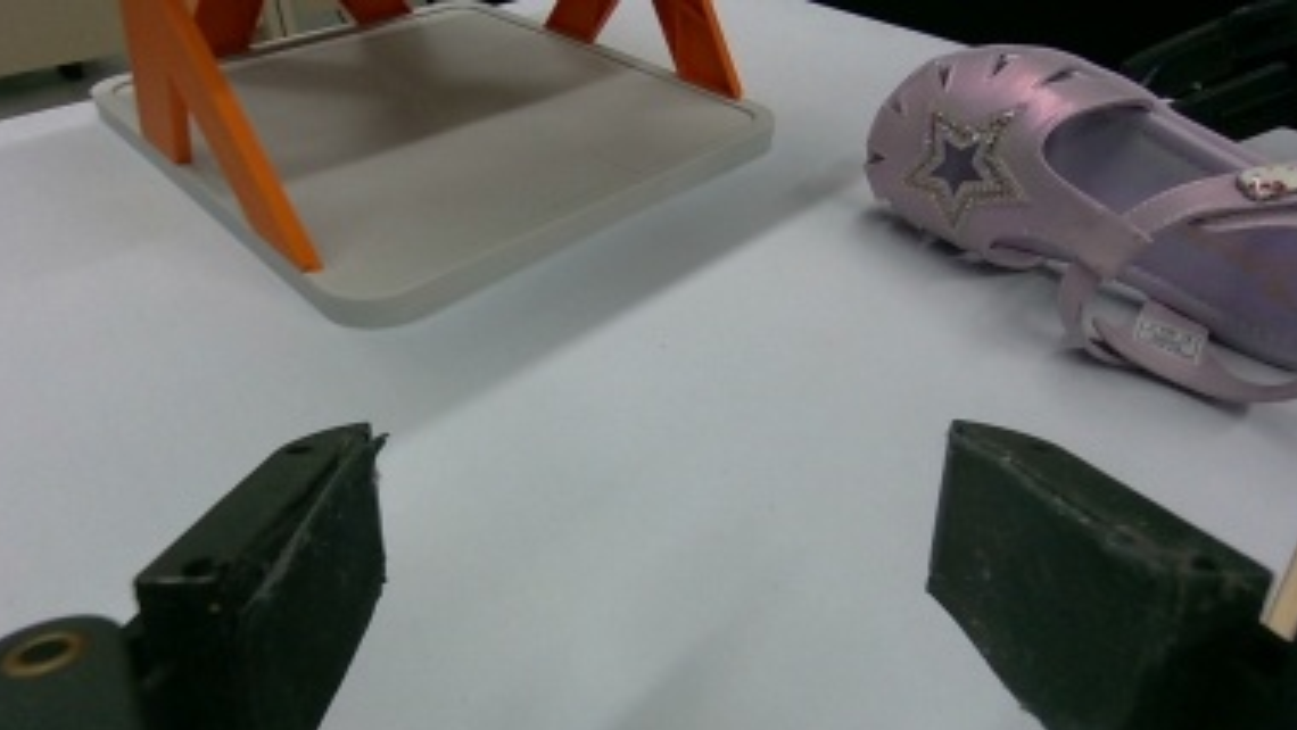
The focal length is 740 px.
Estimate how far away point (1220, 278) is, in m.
0.245
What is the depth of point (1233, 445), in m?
0.228
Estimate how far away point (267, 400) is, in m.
0.222
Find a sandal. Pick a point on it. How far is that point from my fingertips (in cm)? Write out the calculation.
Where the fingertips would meet: at (663, 459), depth: about 11.4 cm
Sandal: at (1035, 162), depth: about 24.0 cm
Forward = object depth - fingertip depth = 24.0 - 11.4 = 12.6 cm
Right of the fingertips: about 13.2 cm
Down from the fingertips: about -8.8 cm
Straight-line distance = sqrt(forward^2 + right^2 + down^2) = sqrt(12.6^2 + 13.2^2 + (-8.8)^2) = 20.3 cm
